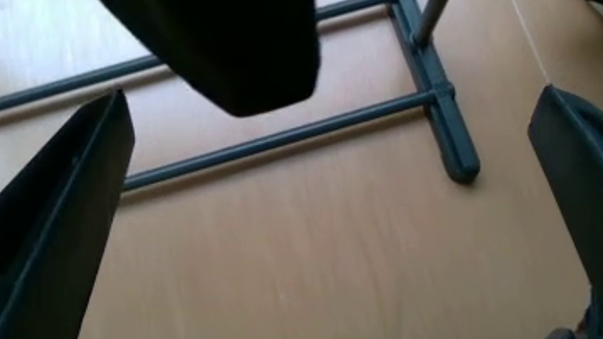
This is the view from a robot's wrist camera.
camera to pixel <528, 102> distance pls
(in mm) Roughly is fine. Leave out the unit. 735
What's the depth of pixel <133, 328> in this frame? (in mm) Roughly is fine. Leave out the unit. 667
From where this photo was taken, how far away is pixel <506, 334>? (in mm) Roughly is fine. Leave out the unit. 674
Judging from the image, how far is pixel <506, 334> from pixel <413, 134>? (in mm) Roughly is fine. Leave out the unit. 266
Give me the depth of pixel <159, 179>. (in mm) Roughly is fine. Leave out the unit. 688
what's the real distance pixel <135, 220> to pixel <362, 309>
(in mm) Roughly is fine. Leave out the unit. 300
